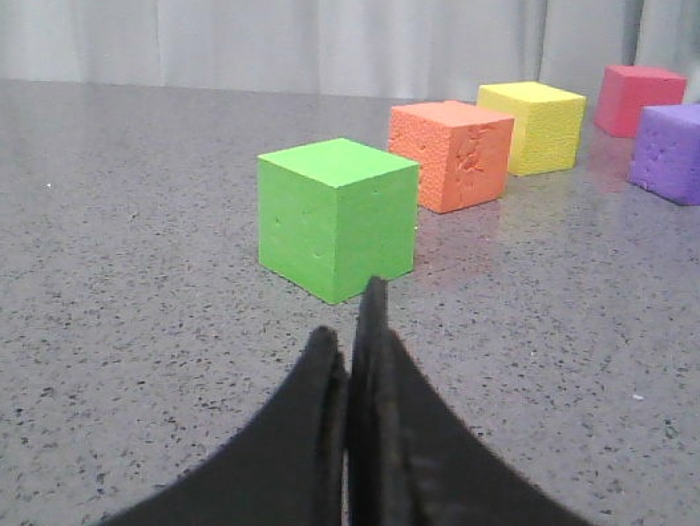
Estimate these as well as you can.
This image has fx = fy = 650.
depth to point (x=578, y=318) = 12.6 inches
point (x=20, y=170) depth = 18.8 inches
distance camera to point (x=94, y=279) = 13.3 inches
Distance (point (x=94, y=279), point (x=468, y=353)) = 7.5 inches
